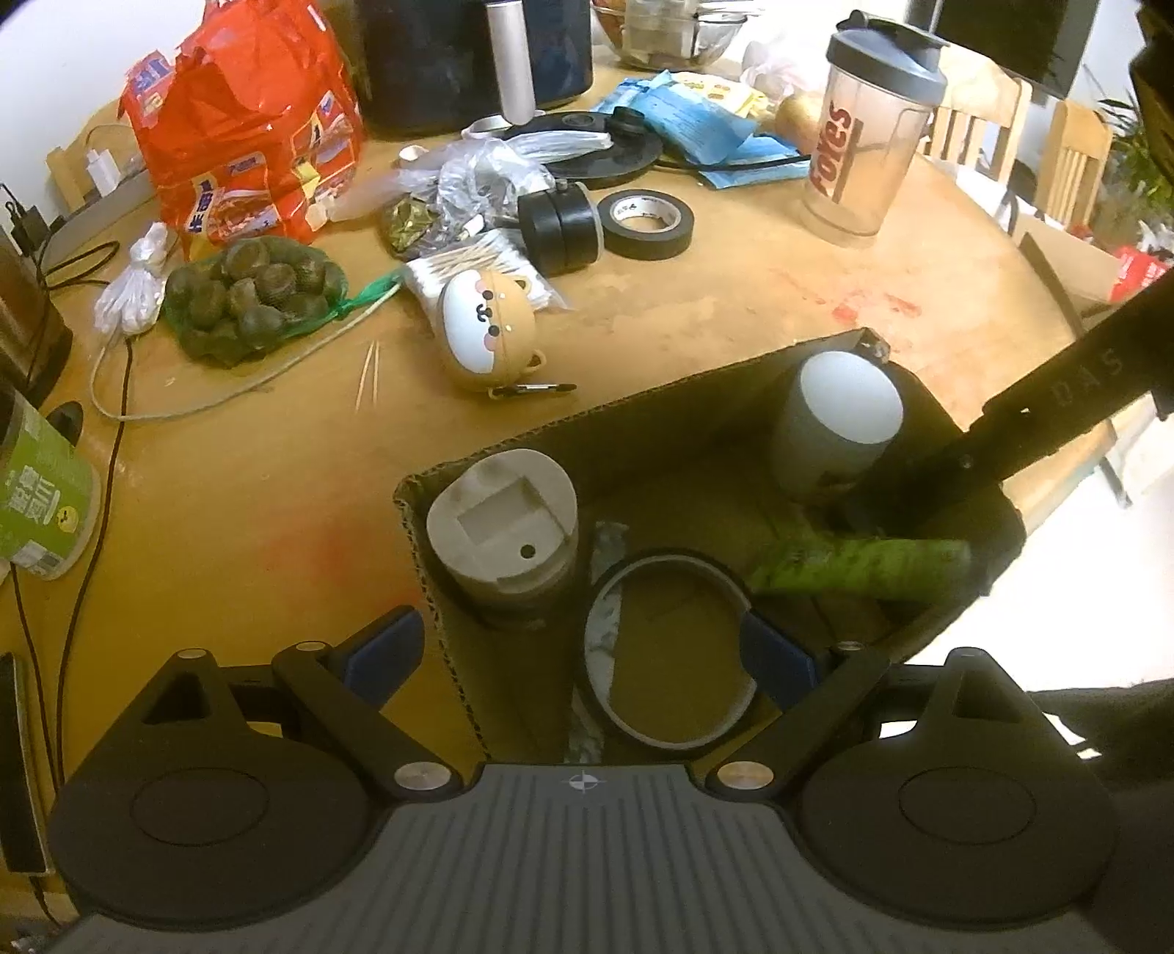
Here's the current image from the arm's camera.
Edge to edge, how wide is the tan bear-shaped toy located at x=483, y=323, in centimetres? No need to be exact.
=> 5 centimetres
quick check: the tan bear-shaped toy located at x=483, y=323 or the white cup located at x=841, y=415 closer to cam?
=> the white cup
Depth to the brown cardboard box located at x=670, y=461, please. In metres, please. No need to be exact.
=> 0.26 metres
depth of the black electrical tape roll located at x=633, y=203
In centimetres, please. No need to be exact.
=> 38 centimetres
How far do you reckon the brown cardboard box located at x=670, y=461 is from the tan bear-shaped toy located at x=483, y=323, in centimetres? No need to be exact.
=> 12 centimetres
